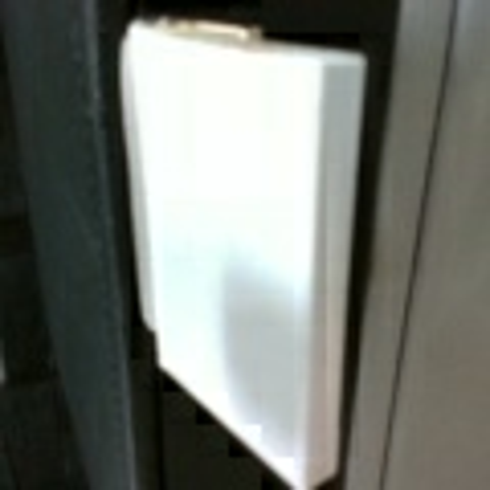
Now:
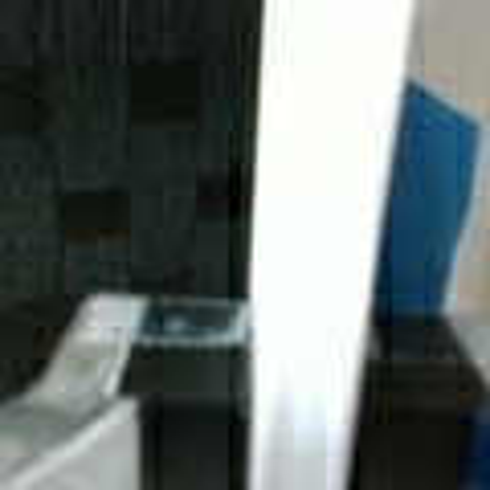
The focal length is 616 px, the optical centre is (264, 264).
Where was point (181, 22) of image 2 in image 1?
out of view
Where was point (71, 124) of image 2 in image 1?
out of view
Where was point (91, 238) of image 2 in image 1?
out of view
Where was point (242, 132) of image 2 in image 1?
out of view
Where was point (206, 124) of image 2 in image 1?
out of view
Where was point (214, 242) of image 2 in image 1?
out of view
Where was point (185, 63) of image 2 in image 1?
out of view
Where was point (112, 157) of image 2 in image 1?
out of view
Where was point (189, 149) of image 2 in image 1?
out of view
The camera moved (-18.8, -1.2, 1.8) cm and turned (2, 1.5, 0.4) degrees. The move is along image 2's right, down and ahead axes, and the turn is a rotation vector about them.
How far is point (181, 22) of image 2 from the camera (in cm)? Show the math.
In image 1: out of view, so can't triangulate
Depth by eye ≈ 28.6 cm
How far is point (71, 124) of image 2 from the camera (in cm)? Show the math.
In image 1: out of view, so can't triangulate
Depth by eye ≈ 28.8 cm
